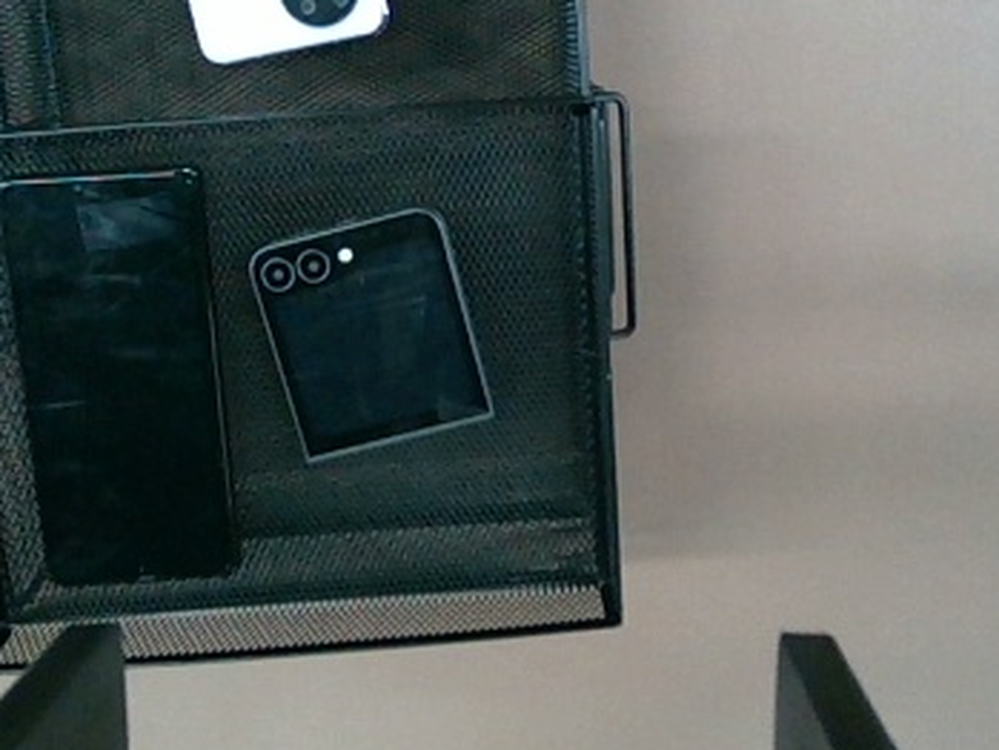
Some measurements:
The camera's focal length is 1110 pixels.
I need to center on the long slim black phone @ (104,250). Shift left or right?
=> left
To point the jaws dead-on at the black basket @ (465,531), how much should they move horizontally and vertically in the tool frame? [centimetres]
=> 1.7 left and 10.4 down
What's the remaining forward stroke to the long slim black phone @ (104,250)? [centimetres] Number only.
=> 23.9
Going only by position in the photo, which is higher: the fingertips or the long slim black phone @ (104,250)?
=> the long slim black phone @ (104,250)
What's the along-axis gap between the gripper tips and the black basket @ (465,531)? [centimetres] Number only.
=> 32.9
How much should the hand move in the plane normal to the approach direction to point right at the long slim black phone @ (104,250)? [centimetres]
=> 14.1 left and 3.5 up
